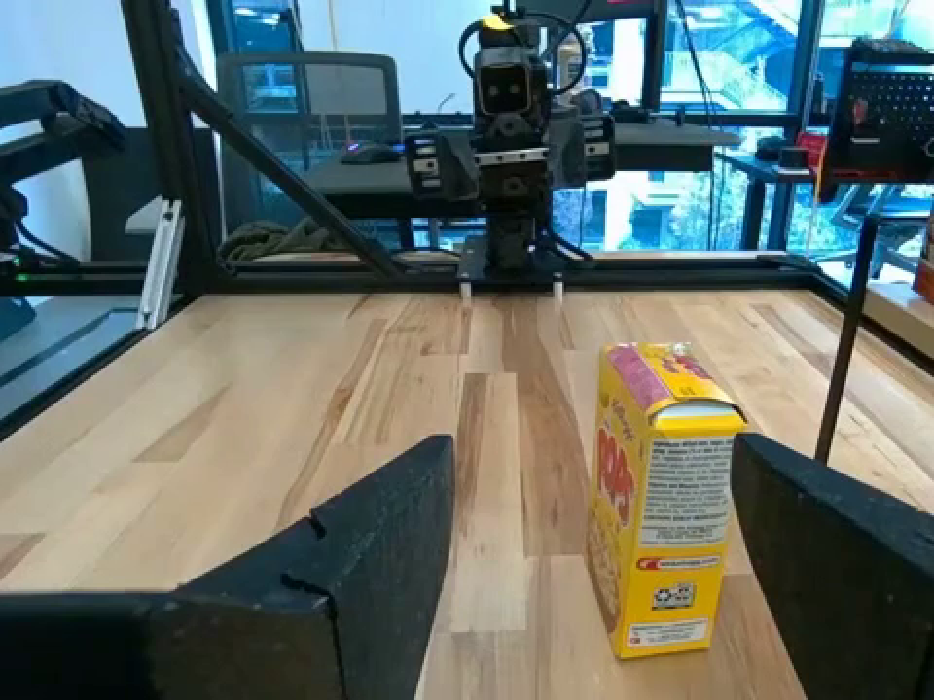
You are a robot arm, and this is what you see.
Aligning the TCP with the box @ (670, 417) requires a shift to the right.
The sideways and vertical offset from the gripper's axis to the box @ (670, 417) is 3.6 centimetres right and 4.8 centimetres down.
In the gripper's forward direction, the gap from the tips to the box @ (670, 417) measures 11.3 centimetres.
